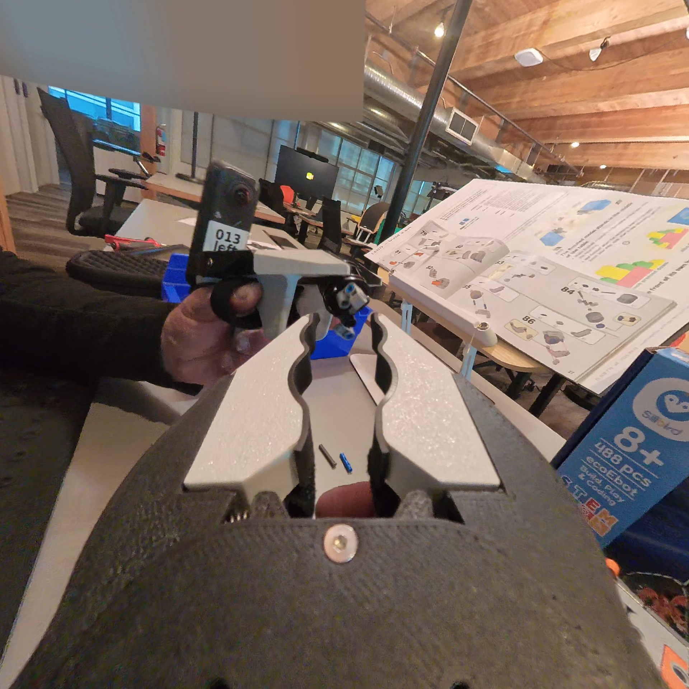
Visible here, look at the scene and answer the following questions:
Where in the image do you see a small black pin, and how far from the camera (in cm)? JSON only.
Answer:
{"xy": [327, 455], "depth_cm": 32.4}

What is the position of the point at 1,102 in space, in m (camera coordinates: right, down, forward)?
(-3.651, -2.578, 3.075)

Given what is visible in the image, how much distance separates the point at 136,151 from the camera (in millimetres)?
4377

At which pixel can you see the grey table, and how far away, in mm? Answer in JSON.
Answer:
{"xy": [112, 466], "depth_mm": 251}

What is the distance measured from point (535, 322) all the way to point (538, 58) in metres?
4.697

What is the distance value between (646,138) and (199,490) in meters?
6.627

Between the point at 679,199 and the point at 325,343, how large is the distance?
1.620 ft

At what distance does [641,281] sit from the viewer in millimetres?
303

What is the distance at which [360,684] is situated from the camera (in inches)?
1.43

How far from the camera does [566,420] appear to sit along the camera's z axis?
7.614 ft

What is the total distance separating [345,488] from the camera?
25.3cm

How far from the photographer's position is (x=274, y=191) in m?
3.990

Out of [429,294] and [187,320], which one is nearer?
[187,320]

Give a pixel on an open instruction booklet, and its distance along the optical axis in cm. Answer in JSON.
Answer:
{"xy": [522, 268], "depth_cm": 37.4}

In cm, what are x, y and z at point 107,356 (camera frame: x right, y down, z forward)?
(-23.2, 1.2, 28.2)

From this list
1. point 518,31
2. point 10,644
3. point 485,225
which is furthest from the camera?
point 518,31

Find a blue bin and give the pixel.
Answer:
(335, 343)

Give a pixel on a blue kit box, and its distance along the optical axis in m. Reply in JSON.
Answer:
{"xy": [633, 447], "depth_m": 0.233}

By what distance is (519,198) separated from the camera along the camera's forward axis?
482 millimetres

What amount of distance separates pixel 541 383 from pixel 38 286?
3.164 m

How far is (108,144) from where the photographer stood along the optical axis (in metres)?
4.090

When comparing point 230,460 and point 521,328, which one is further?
point 521,328
